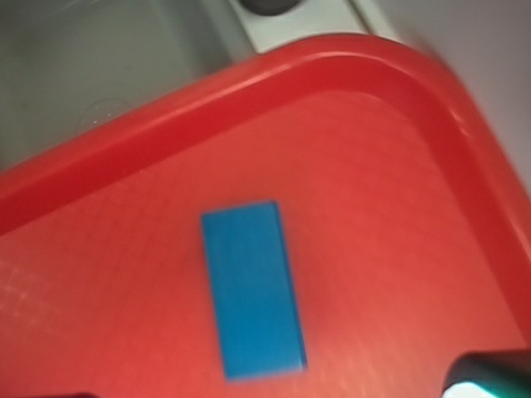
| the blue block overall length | 6 centimeters |
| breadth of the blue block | 3 centimeters |
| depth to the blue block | 15 centimeters |
